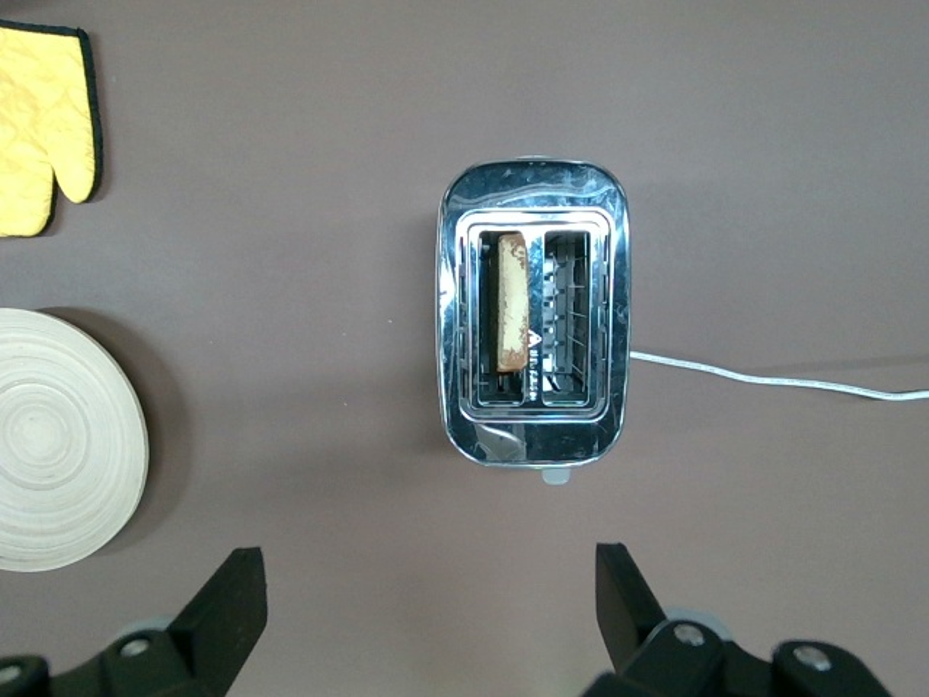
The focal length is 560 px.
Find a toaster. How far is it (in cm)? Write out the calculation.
Position in the image: (534, 325)
Edge pixels: (533, 160), (533, 468)
Apparent size = 468 - 160 = 308 px
Physical size: about 24.5 cm
Depth = focal length * physical size / apparent size = 560 * 24.5 / 308 = 44.5 cm
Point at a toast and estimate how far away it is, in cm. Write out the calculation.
Position in the image: (510, 302)
Edge pixels: (512, 371), (514, 233)
Apparent size = sqrt((514 - 512)^2 + (371 - 233)^2) = 138 px
Physical size: about 10.7 cm
Depth = focal length * physical size / apparent size = 560 * 10.7 / 138 = 43.4 cm
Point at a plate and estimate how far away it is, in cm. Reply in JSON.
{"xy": [58, 436], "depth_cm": 65.0}
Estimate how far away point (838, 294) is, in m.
0.61
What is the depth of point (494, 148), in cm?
60.8
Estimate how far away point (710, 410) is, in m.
0.63
